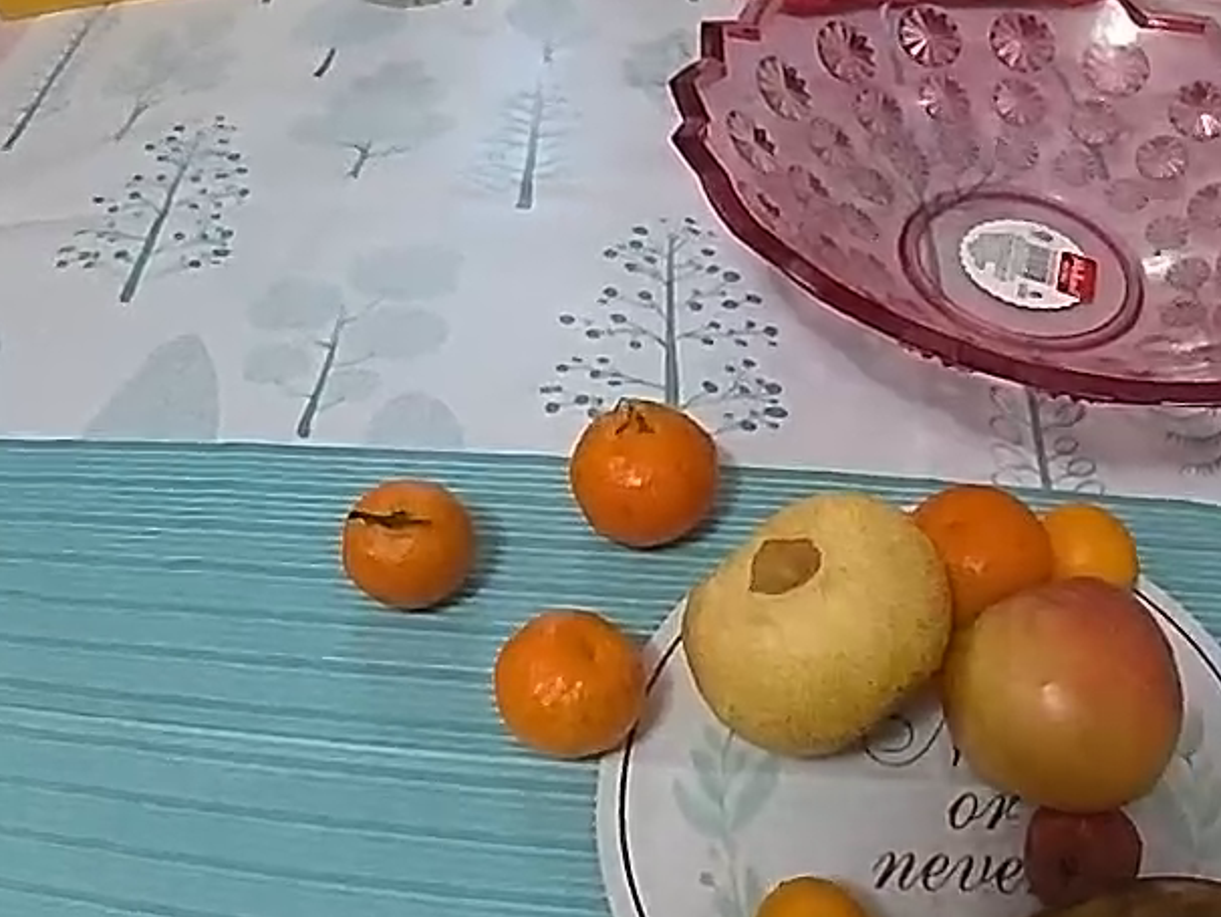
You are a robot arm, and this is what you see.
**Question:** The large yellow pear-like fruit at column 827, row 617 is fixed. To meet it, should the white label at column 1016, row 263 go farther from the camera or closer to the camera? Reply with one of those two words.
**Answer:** closer

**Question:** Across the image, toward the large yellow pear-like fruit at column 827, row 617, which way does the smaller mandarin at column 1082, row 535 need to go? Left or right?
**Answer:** left

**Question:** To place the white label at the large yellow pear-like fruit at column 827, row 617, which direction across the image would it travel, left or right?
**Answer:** left

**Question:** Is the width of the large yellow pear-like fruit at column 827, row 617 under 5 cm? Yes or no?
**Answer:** No.

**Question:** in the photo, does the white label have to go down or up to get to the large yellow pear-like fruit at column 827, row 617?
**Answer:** down

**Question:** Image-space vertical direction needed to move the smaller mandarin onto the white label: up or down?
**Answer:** up

